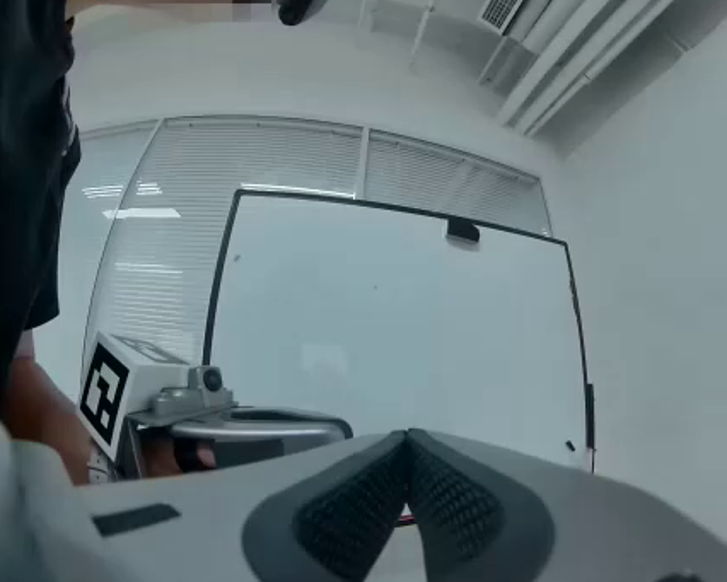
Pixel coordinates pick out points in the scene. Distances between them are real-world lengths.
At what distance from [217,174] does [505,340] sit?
55.52 inches

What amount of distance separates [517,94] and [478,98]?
353 mm

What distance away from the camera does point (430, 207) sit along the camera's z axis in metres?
1.214

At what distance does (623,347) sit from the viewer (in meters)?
0.928

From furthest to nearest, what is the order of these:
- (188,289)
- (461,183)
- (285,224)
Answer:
(461,183), (188,289), (285,224)

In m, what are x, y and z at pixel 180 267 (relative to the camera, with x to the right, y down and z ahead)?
(-0.776, -0.105, 0.997)

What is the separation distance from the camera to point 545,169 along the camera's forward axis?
1.421m

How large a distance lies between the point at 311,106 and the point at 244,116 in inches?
14.17

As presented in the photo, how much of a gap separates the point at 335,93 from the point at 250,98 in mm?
482

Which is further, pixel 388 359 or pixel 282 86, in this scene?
pixel 282 86

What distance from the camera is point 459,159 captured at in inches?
52.58

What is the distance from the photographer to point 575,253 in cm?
126.4

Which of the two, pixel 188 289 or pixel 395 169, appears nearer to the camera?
pixel 188 289

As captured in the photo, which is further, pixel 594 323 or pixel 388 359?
pixel 594 323

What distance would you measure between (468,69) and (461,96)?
48.8 cm

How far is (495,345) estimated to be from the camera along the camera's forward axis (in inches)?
28.03

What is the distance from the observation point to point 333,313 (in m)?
0.682

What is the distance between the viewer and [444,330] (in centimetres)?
70.5

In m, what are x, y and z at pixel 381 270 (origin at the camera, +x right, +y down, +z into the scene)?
(0.050, -0.059, 0.732)

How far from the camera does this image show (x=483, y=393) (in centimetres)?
66.5

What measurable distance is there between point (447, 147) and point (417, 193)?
1.340 feet

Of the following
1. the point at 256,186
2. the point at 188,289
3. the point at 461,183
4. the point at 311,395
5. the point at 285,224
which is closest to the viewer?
the point at 311,395

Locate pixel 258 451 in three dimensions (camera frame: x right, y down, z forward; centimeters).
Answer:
(-6.1, 8.8, 12.7)
